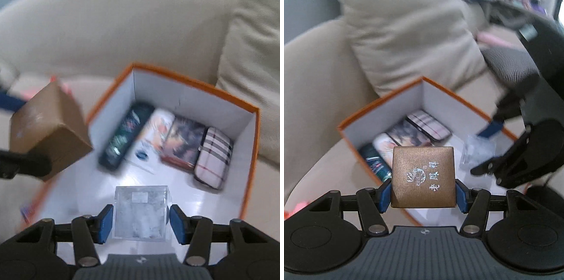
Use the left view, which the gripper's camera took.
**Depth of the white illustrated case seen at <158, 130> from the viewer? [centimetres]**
32.1

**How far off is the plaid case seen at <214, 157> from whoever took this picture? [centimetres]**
29.9

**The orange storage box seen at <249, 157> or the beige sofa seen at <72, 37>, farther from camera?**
beige sofa

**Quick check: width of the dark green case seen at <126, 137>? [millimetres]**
40

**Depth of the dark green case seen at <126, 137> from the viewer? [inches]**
12.3

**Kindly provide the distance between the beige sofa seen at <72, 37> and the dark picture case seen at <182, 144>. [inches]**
16.4

